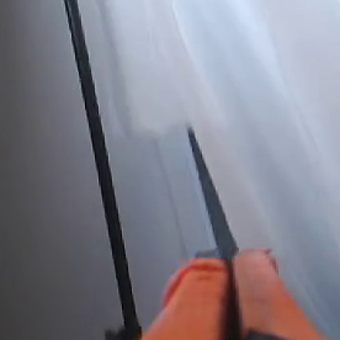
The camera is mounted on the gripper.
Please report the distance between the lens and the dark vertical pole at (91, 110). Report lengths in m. 0.89 m
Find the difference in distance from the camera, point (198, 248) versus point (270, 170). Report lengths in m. 0.18 m
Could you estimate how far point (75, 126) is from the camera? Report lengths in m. 1.02 m
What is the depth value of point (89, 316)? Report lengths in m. 1.13 m
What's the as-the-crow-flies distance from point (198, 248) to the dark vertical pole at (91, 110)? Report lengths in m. 0.30 m
